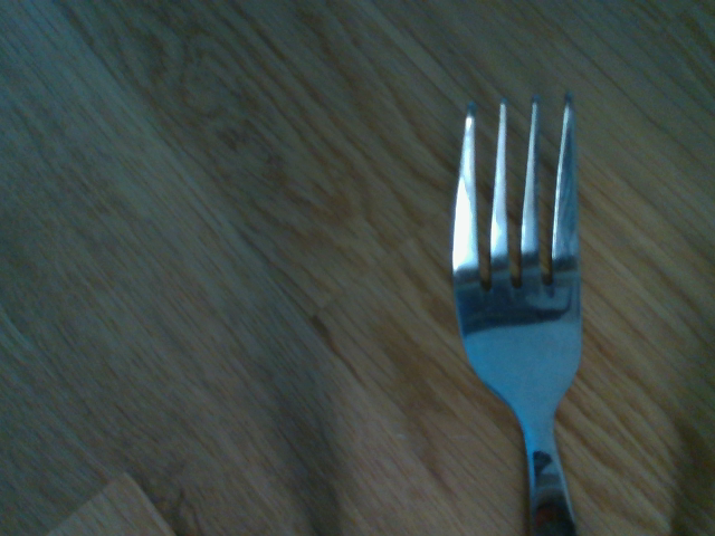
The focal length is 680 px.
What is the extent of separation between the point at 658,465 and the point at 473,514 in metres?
0.042

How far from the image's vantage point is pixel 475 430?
0.491ft

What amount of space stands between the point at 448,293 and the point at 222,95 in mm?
69

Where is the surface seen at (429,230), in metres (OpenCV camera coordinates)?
(0.016, -0.007, 0.153)

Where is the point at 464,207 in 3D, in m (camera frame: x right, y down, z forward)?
(0.024, -0.012, 0.153)

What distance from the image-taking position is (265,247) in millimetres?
153

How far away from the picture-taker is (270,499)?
149 mm

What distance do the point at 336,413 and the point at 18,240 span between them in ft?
0.267

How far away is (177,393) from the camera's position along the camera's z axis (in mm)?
151

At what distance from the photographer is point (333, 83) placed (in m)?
0.157

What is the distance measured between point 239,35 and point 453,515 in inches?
4.66

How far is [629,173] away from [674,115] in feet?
0.056

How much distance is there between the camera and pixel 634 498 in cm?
14.8

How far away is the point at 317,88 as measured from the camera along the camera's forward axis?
0.157 metres

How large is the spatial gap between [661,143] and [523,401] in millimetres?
66

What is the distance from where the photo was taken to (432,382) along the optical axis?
0.494 feet

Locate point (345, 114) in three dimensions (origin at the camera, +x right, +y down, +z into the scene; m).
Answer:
(-0.003, -0.034, 0.156)

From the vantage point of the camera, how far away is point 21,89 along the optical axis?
0.157 m
